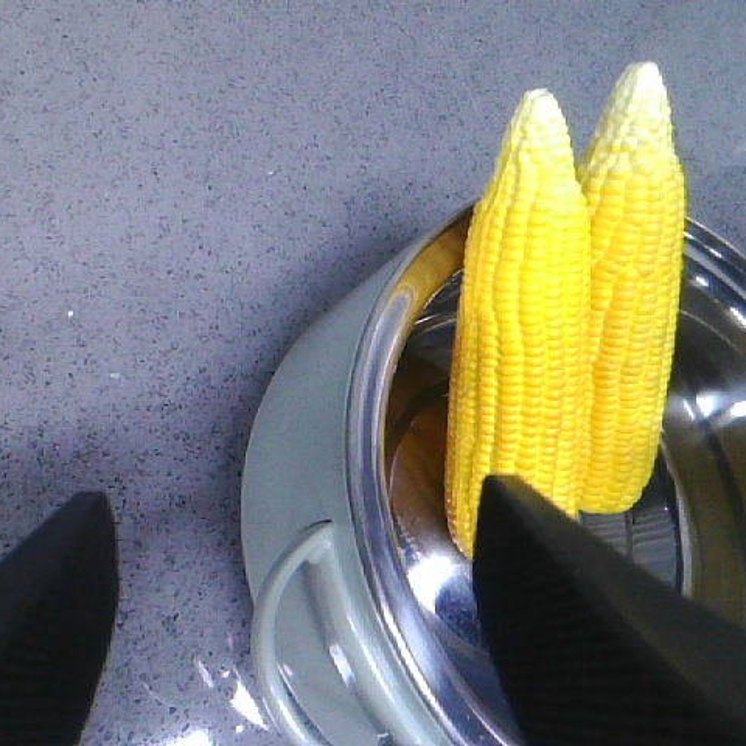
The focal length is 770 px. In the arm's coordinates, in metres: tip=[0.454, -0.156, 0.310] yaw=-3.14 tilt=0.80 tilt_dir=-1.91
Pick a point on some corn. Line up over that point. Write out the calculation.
Corn: at (518, 364)
Where the gripper would land: (99, 596)
Error right in the picture: about 0.120 m
Error up in the picture: about 0.073 m
Picture right, in the arm's axes = (cos(yaw), sin(yaw)) = (cos(-3.14), sin(-3.14)) = (-1.000, -0.002)
Picture up, in the arm's axes = (-sin(yaw), cos(yaw)) = (0.002, -1.000)
Move = error right * picture right + error up * picture up = 0.120 * (-1.000, -0.002) + 0.073 * (0.002, -1.000) = (-0.120, -0.073) m
Goal = tip + move = (0.454, -0.156) + (-0.120, -0.073) = (0.334, -0.229) m
Length of the move = sqrt((-0.120)^2 + (-0.073)^2) = 0.140 m
Lined up to begin with (within 0.02 m)? 0.140 >= 0.02, so no
